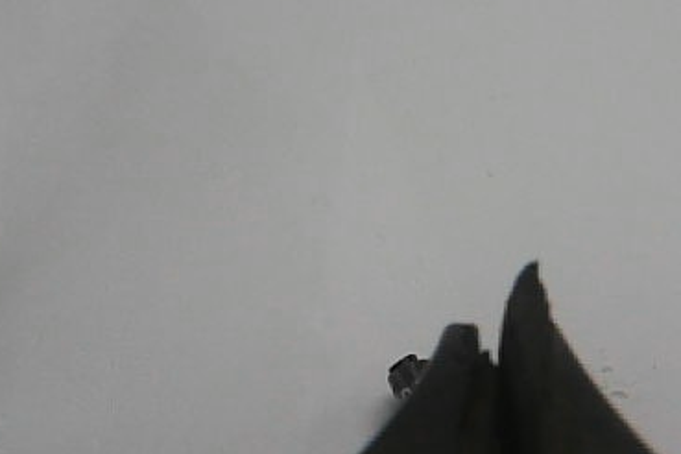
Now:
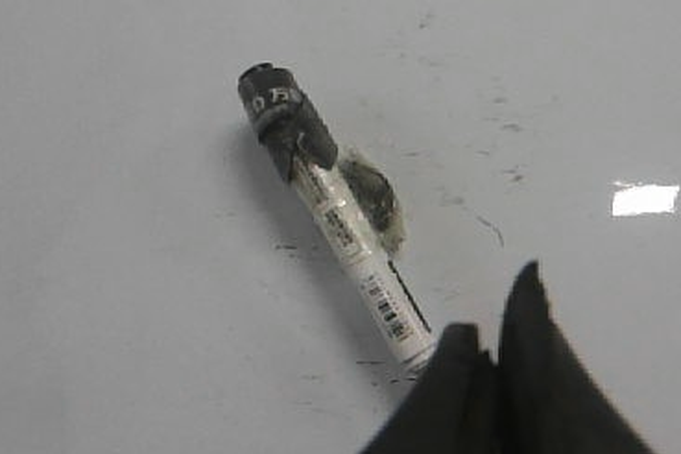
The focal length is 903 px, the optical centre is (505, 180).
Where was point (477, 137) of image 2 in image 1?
hidden
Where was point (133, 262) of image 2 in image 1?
out of view
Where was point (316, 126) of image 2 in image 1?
hidden
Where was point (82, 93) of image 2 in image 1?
[258, 373]
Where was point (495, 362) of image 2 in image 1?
on the gripper
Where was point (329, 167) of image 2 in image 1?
hidden
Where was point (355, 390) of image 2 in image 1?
out of view
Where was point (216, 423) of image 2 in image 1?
out of view
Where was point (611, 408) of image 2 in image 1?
on the gripper
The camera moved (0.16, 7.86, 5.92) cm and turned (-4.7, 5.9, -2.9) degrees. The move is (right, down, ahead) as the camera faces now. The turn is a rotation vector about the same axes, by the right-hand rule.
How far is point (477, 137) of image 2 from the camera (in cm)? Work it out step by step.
Same point in image 1: hidden, so can't triangulate
Depth ≈ 32.9 cm
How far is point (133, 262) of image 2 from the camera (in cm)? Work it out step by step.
Same point in image 1: out of view, so can't triangulate
Depth ≈ 32.8 cm
